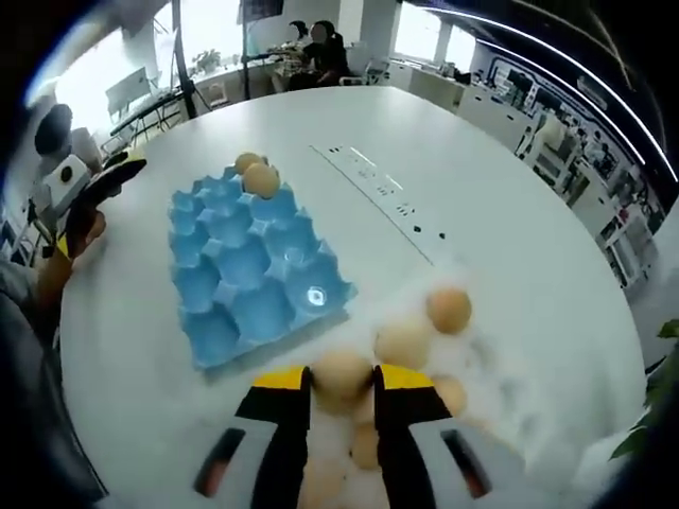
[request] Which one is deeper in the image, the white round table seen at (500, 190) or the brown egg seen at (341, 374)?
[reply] The white round table
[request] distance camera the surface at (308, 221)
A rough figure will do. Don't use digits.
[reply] Eight inches
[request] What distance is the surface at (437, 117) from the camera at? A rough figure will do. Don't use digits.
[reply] Twenty-one inches
